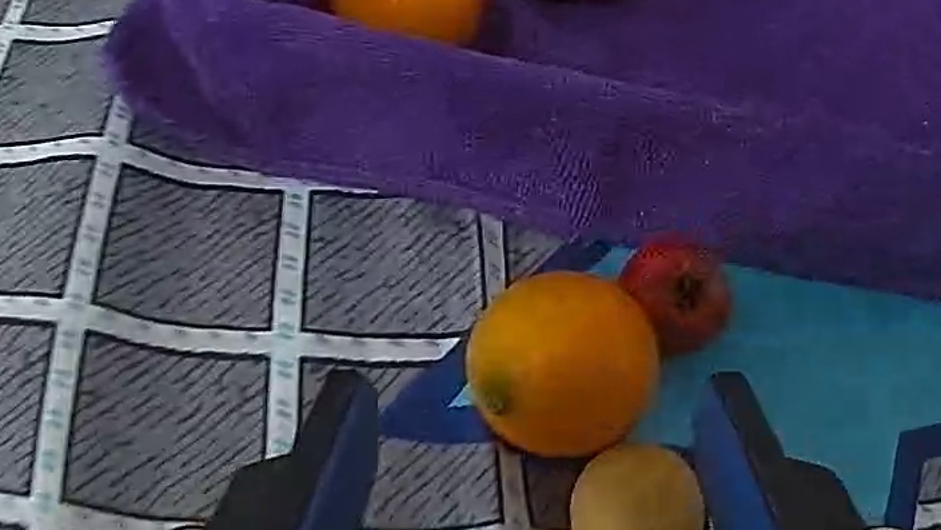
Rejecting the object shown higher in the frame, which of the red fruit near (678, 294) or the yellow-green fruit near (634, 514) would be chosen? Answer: The yellow-green fruit
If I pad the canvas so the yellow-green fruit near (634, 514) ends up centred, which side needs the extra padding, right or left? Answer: Right
